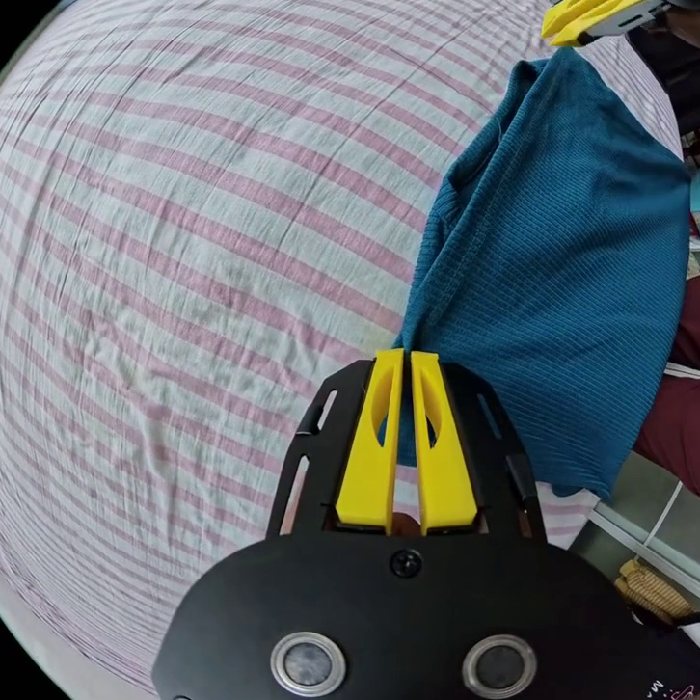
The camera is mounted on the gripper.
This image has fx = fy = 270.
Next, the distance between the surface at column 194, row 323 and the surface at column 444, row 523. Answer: 21.0 centimeters.
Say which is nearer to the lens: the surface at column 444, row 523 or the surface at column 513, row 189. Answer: The surface at column 444, row 523.
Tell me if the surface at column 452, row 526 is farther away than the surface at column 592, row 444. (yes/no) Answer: No.
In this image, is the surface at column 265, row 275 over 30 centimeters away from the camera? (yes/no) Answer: No.
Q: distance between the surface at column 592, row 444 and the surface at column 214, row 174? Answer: 45.4 centimeters.
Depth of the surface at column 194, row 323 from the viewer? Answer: 19.5 centimeters.
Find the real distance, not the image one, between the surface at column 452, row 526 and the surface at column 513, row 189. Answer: 24.7 centimeters.
